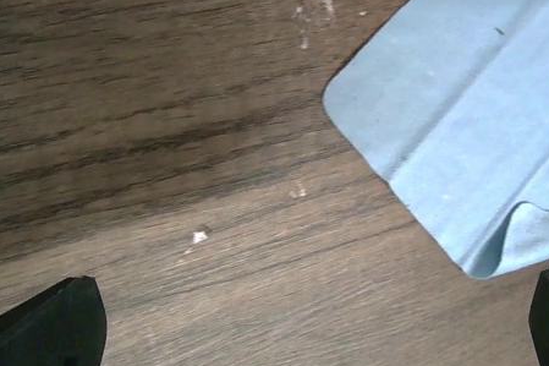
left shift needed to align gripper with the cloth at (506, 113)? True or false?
False.
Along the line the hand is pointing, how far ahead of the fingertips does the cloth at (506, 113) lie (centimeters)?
Roughly 10.1 centimeters.
